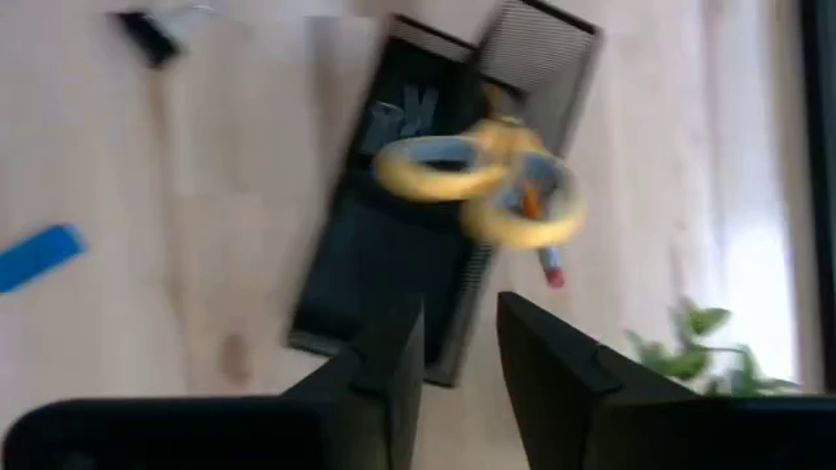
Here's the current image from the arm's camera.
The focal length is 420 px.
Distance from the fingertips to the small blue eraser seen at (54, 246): 11 inches.
